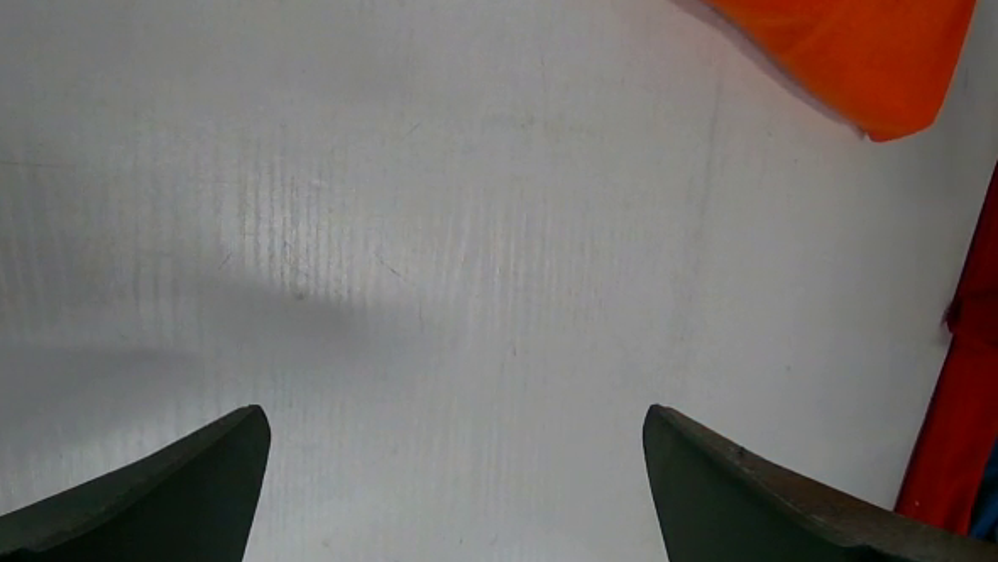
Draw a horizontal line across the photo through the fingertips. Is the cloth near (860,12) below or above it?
Above

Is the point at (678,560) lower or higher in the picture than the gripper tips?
Lower

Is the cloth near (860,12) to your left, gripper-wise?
No

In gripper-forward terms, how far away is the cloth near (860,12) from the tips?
7.1 inches

